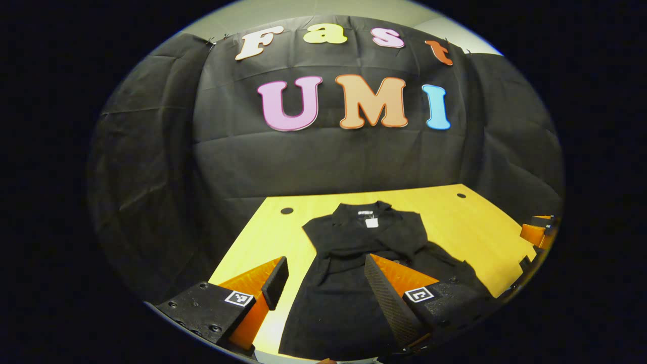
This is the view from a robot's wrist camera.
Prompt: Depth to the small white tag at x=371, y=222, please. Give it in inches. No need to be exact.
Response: 18 in.

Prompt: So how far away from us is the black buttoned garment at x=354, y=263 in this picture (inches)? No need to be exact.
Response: 12 in.

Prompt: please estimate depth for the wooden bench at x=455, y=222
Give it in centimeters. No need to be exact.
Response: 42 cm.

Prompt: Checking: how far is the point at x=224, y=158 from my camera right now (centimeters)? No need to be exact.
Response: 71 cm.

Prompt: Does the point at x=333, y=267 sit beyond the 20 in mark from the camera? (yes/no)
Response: No.

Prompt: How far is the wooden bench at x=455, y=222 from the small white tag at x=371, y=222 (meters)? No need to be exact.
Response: 0.33 m.

